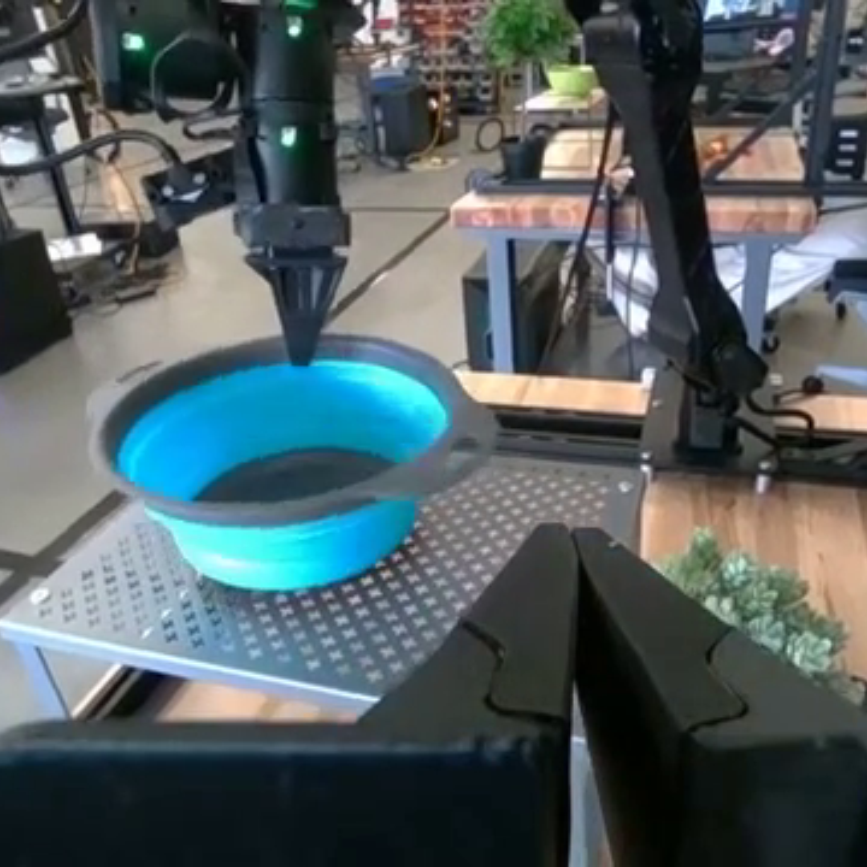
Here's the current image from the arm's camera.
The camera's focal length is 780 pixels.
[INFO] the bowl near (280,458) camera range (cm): 50
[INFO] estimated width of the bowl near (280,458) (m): 0.20
